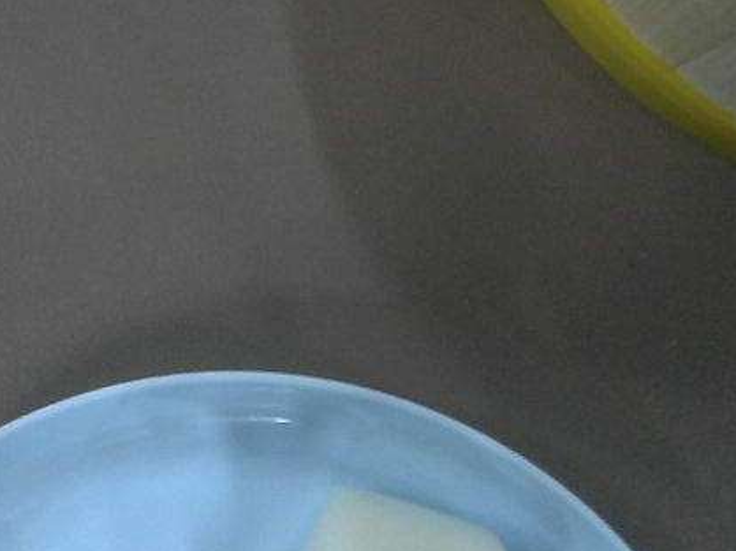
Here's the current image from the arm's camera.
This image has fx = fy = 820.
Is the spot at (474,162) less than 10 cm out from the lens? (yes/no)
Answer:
No
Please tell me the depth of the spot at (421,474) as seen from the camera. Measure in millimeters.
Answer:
156
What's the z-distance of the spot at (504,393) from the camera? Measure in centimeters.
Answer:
16.9
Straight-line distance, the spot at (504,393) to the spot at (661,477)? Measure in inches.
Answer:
1.4
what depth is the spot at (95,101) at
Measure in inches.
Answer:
6.5
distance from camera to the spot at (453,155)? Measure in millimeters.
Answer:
168
